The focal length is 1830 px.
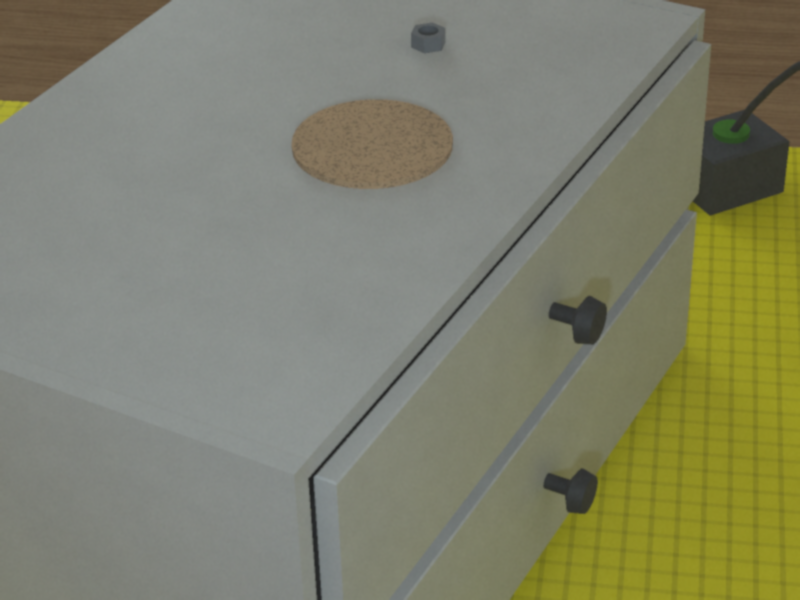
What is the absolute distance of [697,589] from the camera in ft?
3.663

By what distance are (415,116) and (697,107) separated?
211 millimetres

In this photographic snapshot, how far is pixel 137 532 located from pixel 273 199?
0.204 metres

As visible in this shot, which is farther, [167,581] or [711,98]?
[711,98]

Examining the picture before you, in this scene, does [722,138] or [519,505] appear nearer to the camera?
[519,505]

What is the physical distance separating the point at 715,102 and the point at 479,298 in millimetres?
2074

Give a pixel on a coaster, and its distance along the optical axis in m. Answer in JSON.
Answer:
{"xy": [372, 144], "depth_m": 1.031}

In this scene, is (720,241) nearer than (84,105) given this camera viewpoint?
No

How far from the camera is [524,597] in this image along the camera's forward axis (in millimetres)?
1114

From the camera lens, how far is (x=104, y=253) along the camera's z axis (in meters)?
0.956

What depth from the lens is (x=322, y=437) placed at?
2.731 ft

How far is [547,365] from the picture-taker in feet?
3.415

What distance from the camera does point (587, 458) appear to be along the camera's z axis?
1159mm

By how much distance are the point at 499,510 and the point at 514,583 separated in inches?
3.14

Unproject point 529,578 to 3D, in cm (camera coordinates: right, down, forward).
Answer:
(8.0, 17.1, 112.7)

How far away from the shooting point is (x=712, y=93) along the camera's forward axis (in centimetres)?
295.8

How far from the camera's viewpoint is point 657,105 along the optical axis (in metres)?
1.093

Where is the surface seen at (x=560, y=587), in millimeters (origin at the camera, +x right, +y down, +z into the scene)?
(98, 176, 1120)
